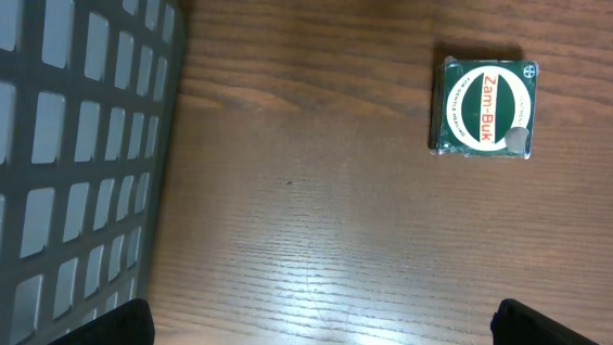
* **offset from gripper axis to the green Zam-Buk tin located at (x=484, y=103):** 4.3 inches to the right; 1.0 inches up
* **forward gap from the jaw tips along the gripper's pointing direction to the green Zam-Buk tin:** 6.5 inches
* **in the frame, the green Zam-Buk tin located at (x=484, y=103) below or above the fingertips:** above
